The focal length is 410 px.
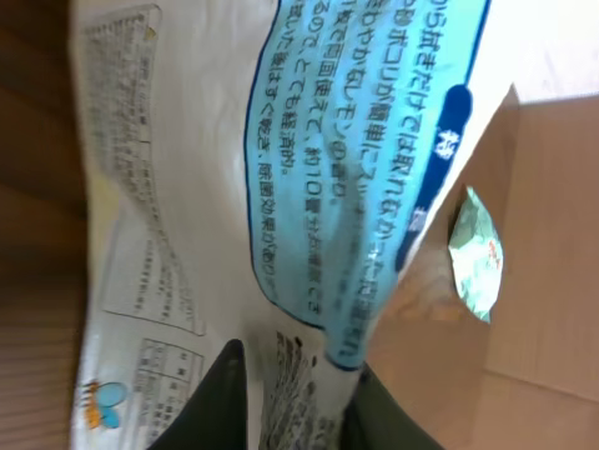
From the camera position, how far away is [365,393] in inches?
2.67

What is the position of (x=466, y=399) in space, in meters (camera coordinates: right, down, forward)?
(0.218, 0.229, 0.544)

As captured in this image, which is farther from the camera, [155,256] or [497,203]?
[497,203]

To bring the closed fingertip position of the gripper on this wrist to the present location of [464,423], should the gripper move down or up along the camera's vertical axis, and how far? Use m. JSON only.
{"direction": "down", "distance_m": 0.227}

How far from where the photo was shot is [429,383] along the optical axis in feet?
1.38

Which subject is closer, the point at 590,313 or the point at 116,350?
the point at 116,350

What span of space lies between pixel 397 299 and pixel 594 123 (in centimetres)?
50.5

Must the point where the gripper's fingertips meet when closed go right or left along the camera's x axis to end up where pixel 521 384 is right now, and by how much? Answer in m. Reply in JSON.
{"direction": "right", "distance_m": 0.315}

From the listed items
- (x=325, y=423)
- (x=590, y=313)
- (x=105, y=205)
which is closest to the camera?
(x=325, y=423)

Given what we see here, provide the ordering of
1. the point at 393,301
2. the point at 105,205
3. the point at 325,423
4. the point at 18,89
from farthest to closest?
the point at 393,301, the point at 105,205, the point at 18,89, the point at 325,423

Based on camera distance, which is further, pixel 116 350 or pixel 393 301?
pixel 393 301

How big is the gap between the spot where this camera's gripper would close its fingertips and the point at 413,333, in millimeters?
308

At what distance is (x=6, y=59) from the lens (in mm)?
109

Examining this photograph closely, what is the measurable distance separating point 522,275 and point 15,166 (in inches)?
25.89

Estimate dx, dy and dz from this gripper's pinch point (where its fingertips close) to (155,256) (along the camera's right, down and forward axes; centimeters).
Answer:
(-4.3, -2.4, 4.1)

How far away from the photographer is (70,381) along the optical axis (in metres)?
0.13

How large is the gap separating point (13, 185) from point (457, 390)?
20.60 inches

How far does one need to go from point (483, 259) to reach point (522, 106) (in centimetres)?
35.2

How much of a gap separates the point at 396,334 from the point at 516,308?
14.07 inches

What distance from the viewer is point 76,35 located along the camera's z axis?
12.2 centimetres

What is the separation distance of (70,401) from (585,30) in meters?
0.69

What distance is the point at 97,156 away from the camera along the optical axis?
0.13 m

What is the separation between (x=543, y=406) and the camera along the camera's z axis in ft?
1.85

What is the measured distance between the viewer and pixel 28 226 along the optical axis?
0.12 m

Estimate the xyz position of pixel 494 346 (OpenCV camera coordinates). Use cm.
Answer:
(28.5, 17.8, 60.9)

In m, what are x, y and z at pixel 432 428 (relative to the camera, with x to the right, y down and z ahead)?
(0.140, 0.215, 0.437)

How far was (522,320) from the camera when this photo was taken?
60.2cm
